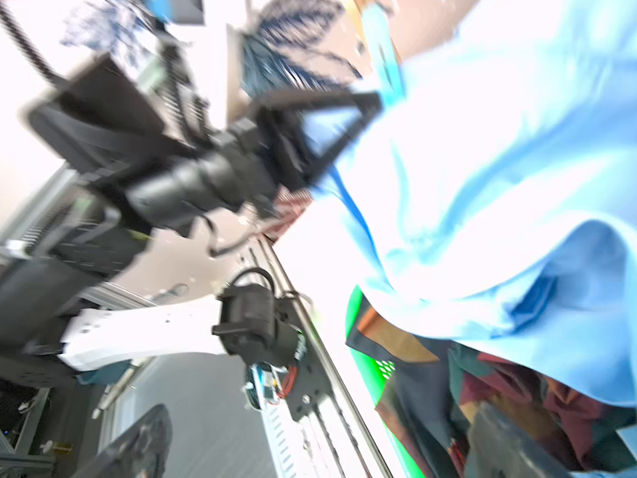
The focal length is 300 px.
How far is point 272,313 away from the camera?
1.376ft

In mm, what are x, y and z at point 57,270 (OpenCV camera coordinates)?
(-238, 27, 274)

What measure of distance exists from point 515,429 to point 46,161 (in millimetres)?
705

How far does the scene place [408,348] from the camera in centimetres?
28.5

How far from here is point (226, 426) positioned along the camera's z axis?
49.6 cm

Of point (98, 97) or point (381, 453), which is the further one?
point (381, 453)

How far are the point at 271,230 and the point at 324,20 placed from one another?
42.4cm

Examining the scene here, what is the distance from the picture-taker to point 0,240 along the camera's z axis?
1.643ft

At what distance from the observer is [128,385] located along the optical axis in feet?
2.486

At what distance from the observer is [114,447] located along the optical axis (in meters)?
0.073

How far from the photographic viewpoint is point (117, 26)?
1.581ft

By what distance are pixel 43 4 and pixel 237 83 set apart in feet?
1.531

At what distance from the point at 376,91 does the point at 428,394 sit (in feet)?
0.762

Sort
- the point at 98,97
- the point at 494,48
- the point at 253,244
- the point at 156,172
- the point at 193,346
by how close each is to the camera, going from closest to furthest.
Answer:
1. the point at 494,48
2. the point at 98,97
3. the point at 156,172
4. the point at 193,346
5. the point at 253,244

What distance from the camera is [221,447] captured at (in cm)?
47.9

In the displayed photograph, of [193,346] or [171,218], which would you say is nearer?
[171,218]

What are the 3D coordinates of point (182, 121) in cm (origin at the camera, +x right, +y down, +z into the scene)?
(-9.9, -7.9, 22.0)

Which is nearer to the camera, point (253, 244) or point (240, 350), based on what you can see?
point (240, 350)

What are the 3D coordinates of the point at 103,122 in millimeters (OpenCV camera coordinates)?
(-142, -71, 200)

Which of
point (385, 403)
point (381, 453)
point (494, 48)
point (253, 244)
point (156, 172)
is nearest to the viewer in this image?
point (494, 48)

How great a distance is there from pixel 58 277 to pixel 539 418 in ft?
1.313

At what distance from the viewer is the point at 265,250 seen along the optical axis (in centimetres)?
69.8

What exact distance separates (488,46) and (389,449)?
36.4 centimetres
